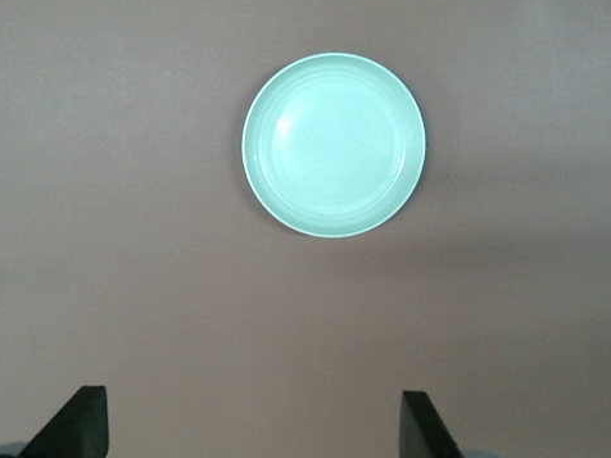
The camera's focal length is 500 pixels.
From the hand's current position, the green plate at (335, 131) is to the right.
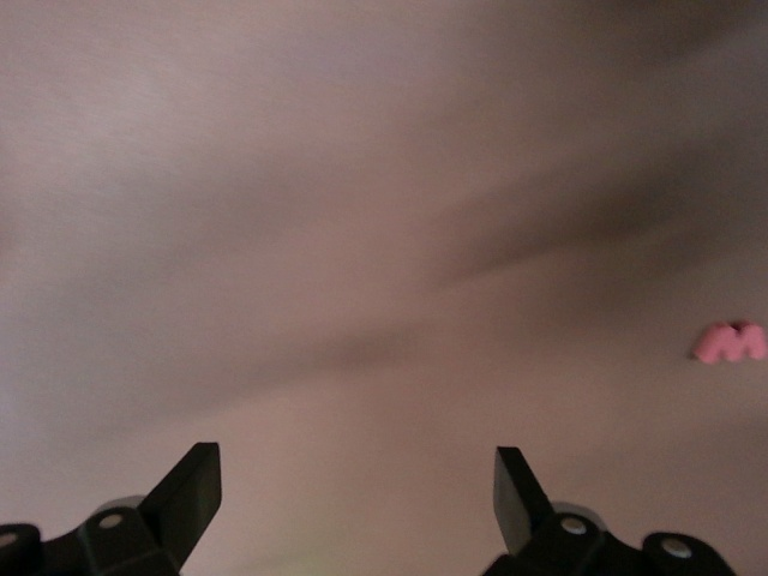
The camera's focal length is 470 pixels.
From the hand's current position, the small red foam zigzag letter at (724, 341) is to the right.
